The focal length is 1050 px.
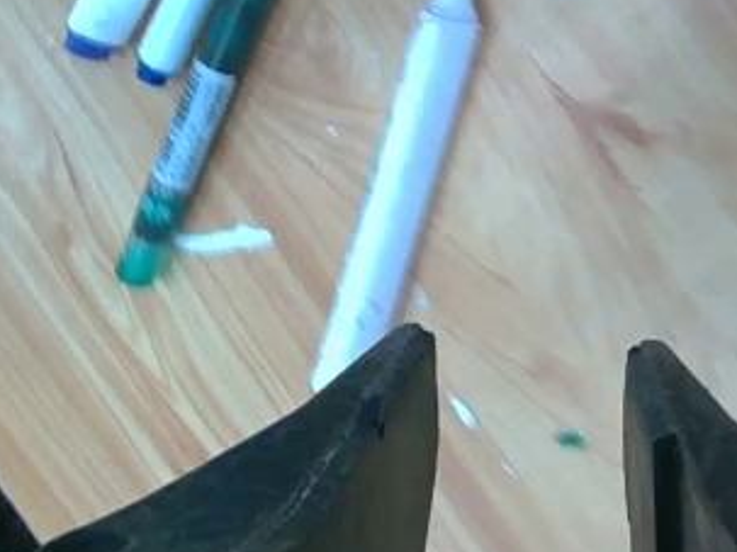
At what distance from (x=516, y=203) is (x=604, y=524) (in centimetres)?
7.1

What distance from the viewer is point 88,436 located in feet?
0.952

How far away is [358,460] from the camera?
10.0cm

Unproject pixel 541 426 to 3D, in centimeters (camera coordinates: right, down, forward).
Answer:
(3.7, 3.2, 22.0)

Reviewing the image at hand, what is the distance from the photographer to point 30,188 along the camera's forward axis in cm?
27.9

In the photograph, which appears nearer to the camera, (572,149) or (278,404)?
(572,149)

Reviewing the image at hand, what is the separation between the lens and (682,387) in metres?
0.114

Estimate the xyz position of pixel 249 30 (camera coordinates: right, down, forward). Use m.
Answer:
(-0.024, -0.052, 0.226)

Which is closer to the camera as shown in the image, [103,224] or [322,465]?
[322,465]

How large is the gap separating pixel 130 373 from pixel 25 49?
0.082m

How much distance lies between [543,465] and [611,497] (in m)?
0.016

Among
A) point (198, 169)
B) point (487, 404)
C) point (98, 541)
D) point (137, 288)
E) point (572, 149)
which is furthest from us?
point (137, 288)

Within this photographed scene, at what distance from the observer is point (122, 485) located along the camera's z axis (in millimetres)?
288

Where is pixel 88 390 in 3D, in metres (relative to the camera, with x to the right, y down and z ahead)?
(-0.069, 0.029, 0.286)

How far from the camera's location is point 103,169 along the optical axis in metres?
0.264

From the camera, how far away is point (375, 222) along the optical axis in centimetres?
21.8

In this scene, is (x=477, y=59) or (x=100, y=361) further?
(x=100, y=361)

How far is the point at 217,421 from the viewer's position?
10.47 inches

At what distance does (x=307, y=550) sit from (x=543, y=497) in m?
0.151

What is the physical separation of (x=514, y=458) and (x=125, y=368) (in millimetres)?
106

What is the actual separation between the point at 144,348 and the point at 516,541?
104 mm

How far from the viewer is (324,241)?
23.6 cm

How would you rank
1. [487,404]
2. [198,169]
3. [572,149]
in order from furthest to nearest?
[198,169] > [487,404] > [572,149]
